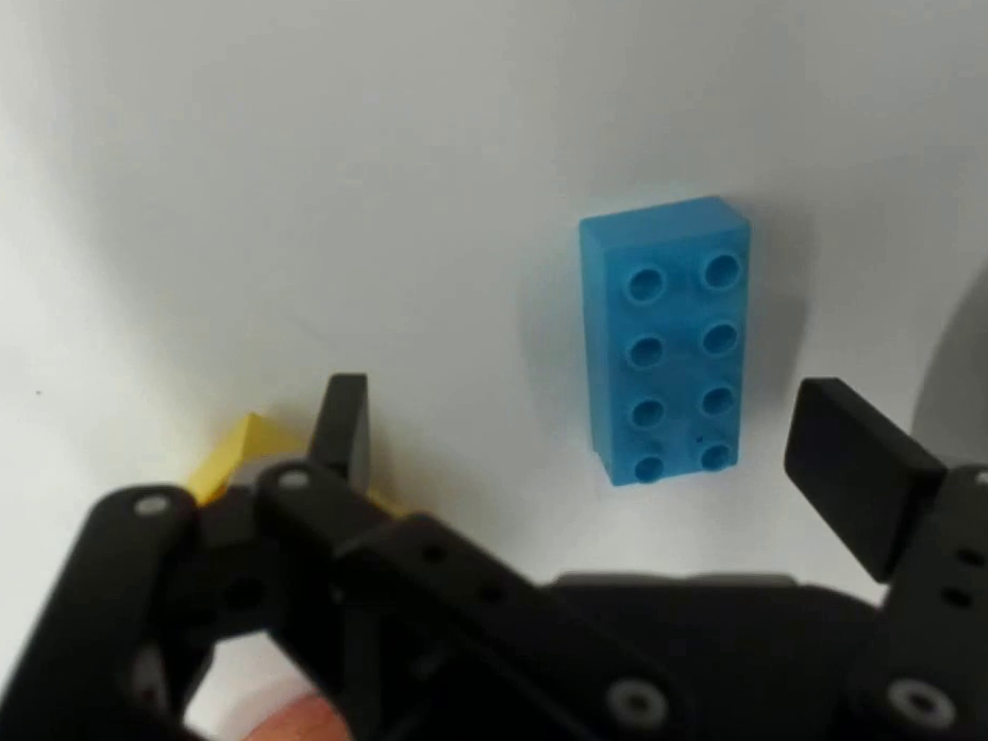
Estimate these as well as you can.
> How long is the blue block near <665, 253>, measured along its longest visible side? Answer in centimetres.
It comes to about 6.9 cm.
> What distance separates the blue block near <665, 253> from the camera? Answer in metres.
It's roughly 0.176 m from the lens.
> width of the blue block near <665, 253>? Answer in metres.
0.036 m, roughly.
